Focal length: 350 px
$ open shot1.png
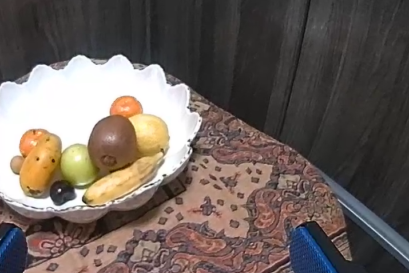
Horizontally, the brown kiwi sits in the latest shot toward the left.
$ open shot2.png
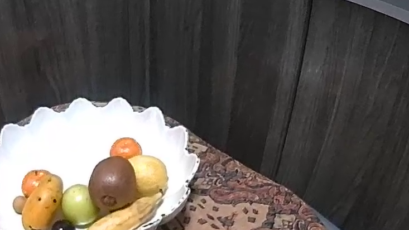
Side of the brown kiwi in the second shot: left.
